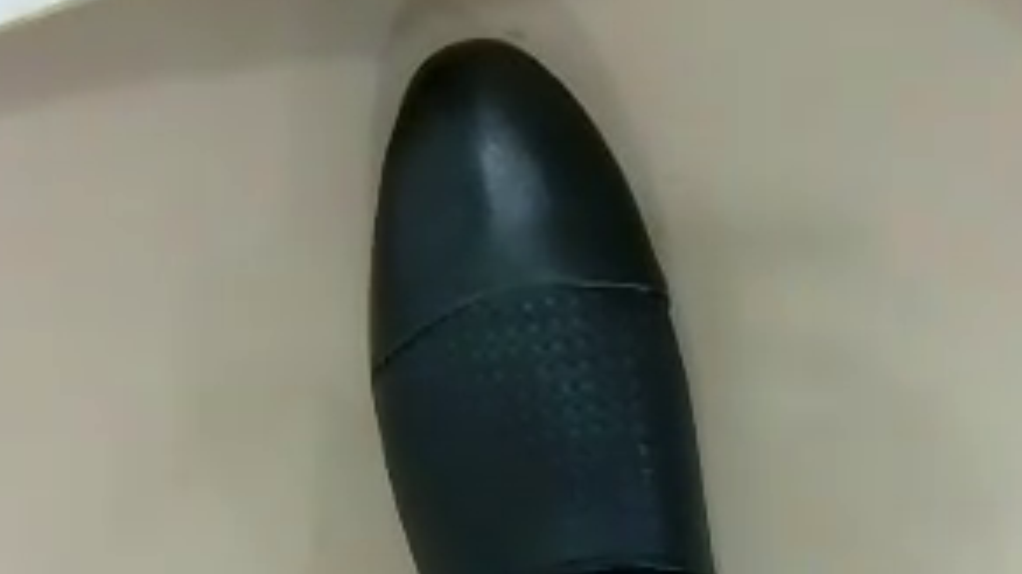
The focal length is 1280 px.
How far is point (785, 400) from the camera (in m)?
0.360
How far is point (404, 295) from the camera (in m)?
0.325
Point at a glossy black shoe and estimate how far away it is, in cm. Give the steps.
Position in the image: (530, 379)
Edge pixels: (413, 557), (703, 507)
Size in pixels = √((703 - 413)² + (557 - 507)²) = 294 px
Physical size ≈ 7.7 cm
Distance from the camera = focal length × physical size / size in pixels = 1280 × 7.7 / 294 = 33.5 cm
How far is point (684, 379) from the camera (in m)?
0.326
